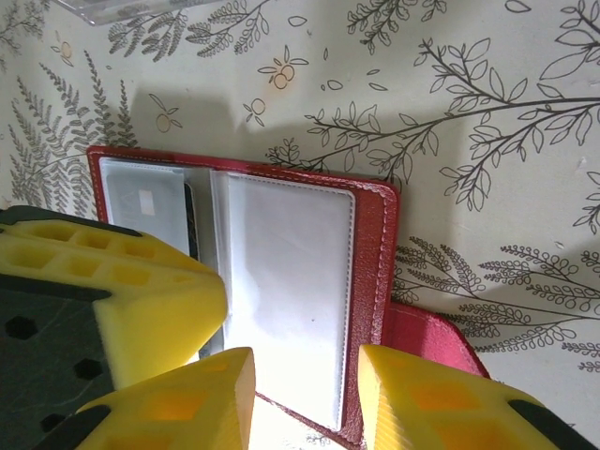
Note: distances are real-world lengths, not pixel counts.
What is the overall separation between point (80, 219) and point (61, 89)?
11.1cm

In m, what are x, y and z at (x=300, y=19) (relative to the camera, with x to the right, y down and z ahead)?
(-0.001, -0.064, 0.114)

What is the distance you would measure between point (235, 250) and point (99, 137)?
0.331 feet

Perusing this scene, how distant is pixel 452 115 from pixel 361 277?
0.185 feet

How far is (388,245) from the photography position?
0.11 metres

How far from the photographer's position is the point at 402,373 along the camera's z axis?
0.07 metres

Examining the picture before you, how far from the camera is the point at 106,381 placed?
0.09m

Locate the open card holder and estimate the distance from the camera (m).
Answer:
(380, 244), 0.115 m

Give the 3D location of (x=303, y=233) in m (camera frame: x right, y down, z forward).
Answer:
(0.000, 0.003, 0.130)

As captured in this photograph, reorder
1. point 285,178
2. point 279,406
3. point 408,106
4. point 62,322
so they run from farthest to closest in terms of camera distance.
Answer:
point 279,406, point 285,178, point 408,106, point 62,322

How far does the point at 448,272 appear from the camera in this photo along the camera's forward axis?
11.2cm

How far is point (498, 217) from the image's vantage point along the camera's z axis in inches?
3.96

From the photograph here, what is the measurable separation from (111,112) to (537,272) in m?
0.19

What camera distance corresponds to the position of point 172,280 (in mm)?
104

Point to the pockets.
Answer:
(292, 282)

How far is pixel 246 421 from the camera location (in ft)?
0.27

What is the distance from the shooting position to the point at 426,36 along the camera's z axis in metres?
0.10

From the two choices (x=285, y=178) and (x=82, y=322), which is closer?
(x=82, y=322)

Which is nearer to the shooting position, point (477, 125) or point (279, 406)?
point (477, 125)
